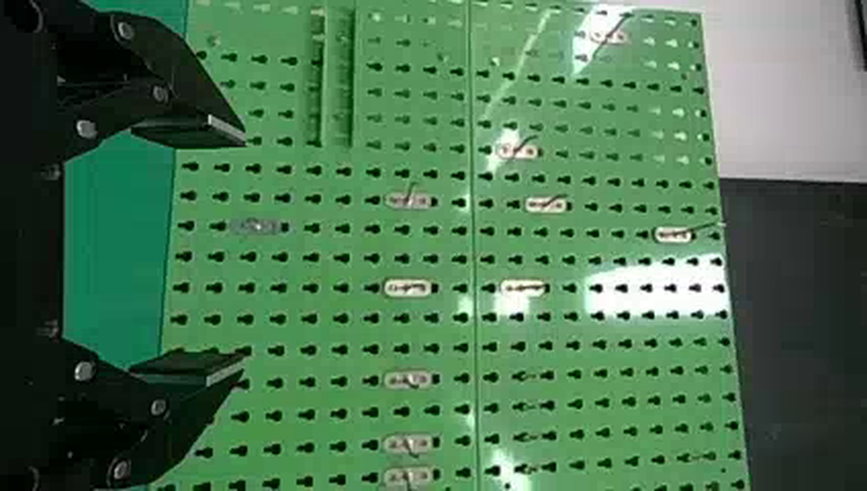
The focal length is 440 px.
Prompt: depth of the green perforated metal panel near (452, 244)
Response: 33.5 inches

